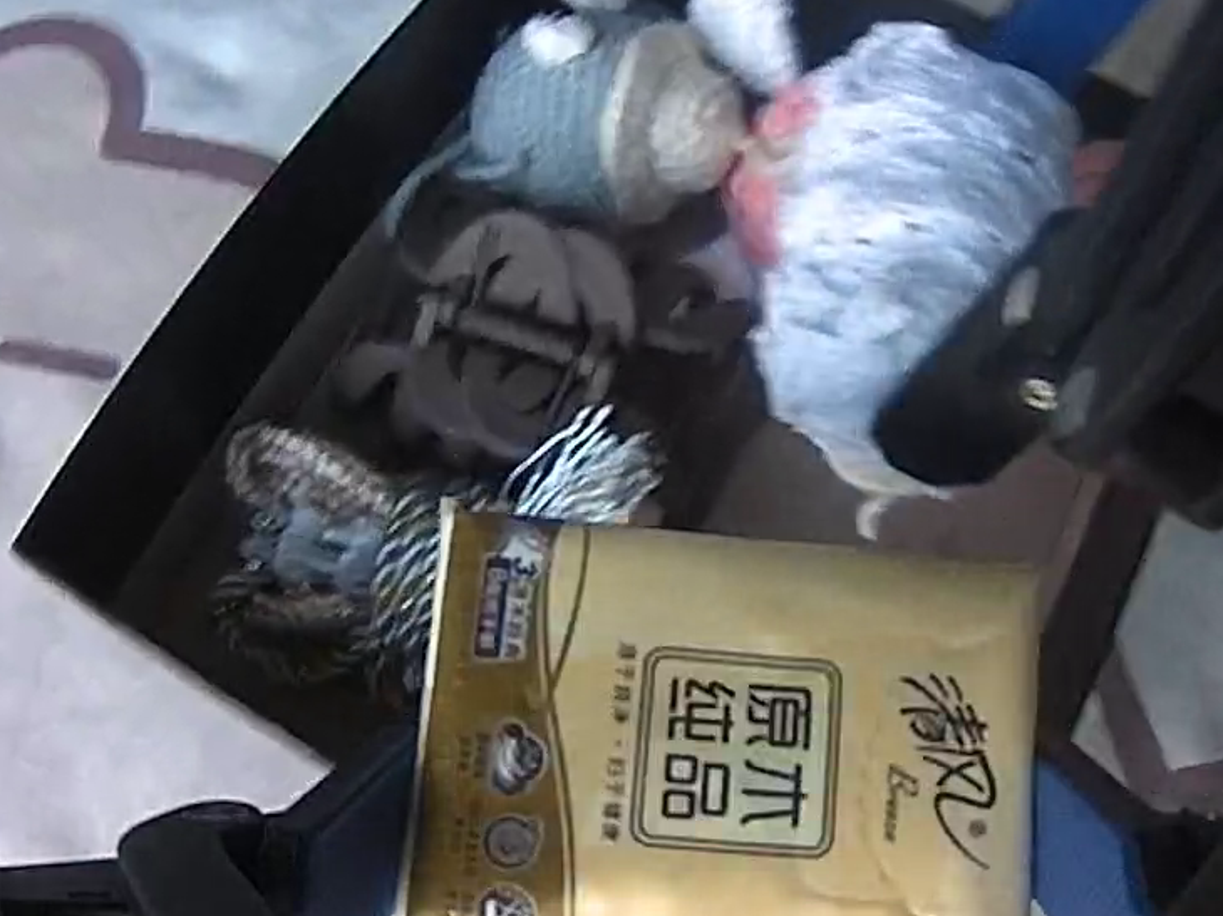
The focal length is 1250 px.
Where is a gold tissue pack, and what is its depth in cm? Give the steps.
Pixel: (699, 756)
Endpoints: (420, 727), (1028, 792)
Apparent size = √((1028 − 420)² + (792 − 727)²) = 611 px
Physical size ≈ 6.7 cm
Depth = focal length × physical size / apparent size = 1250 × 6.7 / 611 = 13.7 cm
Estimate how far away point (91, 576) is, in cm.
21.8
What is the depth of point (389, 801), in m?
0.126
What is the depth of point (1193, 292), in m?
0.093
